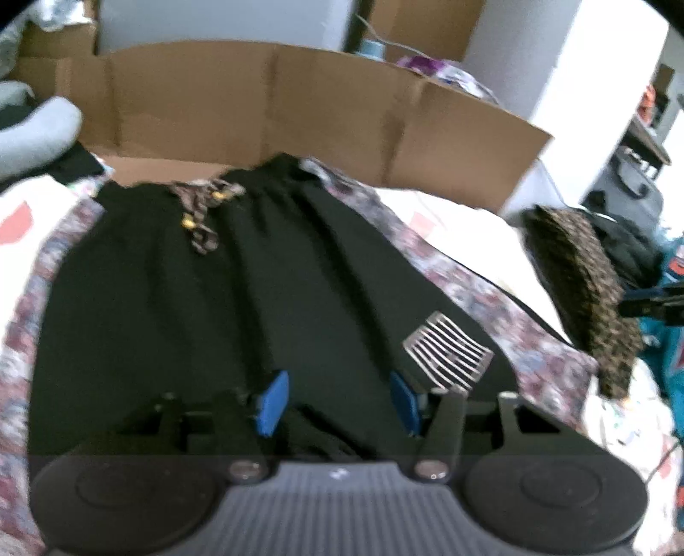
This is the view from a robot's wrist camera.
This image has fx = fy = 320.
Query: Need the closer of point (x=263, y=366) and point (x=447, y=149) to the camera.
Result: point (x=263, y=366)
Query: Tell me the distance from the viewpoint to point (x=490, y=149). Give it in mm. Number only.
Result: 361
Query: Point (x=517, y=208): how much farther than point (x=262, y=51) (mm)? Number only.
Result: 191
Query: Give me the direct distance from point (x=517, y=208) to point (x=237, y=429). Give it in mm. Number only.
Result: 593
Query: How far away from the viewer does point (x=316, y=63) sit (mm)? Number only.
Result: 324
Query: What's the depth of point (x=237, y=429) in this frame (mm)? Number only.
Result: 76
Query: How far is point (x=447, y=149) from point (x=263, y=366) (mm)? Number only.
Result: 356
